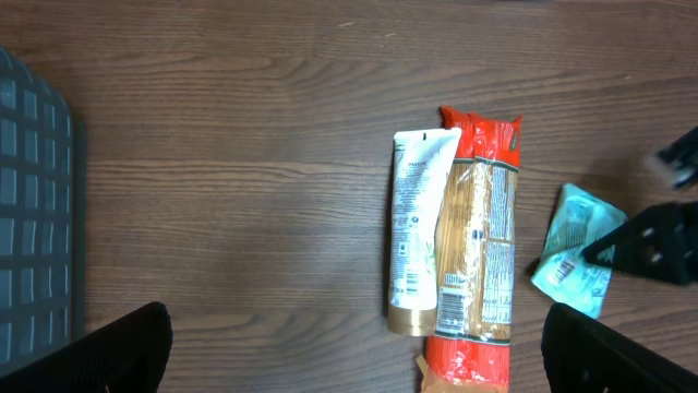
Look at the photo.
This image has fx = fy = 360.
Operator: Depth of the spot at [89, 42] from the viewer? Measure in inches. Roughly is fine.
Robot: 15
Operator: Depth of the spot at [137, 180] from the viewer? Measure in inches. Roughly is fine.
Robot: 15
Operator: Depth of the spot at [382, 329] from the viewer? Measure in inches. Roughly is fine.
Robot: 15
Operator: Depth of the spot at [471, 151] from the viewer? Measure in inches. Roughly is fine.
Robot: 15
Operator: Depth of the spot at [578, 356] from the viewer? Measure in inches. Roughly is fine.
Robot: 3
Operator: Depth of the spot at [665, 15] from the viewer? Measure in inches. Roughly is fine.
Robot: 18
